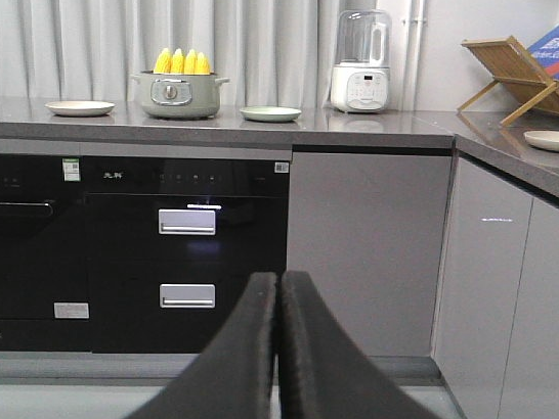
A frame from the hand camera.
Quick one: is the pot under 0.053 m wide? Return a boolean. False
